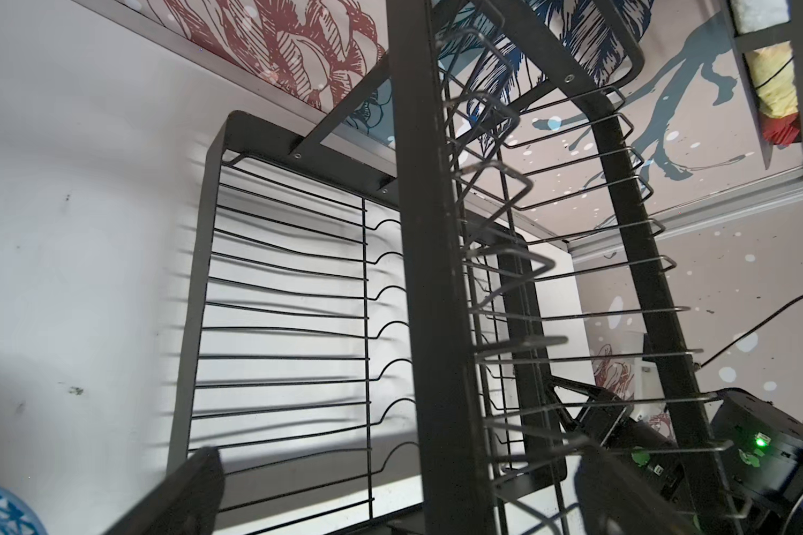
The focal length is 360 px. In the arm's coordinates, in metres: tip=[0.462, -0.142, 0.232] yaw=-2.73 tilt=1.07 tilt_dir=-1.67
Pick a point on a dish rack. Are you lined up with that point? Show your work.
Dish rack: at (485, 520)
Going straight down, the gripper lands at: (174, 441)
Error right in the image ≈ 0.021 m
Error up in the image ≈ -0.012 m
Image right, in the arm's axes = (cos(yaw), sin(yaw)) = (cos(-2.73), sin(-2.73)) = (-0.916, -0.400)
Image up, in the arm's axes = (-sin(yaw), cos(yaw)) = (0.400, -0.916)
Move = error right × image right + error up × image up = 0.021 × (-0.916, -0.400) + (-0.012) × (0.400, -0.916) = (-0.024, 0.003) m
Goal = tip + move = (0.462, -0.142) + (-0.024, 0.003) = (0.438, -0.139) m
Length of the move = √((-0.024)² + 0.003²) = 0.024 m
Lined up (within 0.02 m)? 0.024 ≥ 0.02, so no
